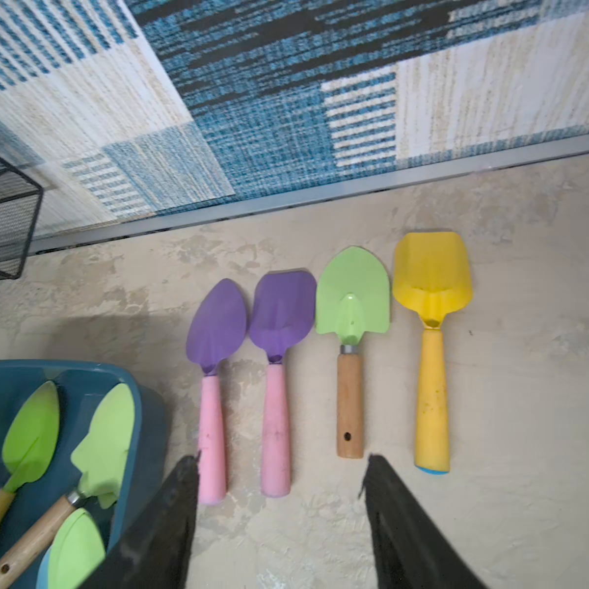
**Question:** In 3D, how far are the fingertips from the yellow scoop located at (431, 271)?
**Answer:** Approx. 10.0 inches

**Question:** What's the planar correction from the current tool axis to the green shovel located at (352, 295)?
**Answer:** 2.6 inches right; 2.3 inches down

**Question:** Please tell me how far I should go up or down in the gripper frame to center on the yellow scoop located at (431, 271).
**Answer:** 1.2 inches down

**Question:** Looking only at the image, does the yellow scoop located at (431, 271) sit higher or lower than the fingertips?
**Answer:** Higher

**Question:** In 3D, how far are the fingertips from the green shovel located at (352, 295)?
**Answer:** Approx. 9.6 inches

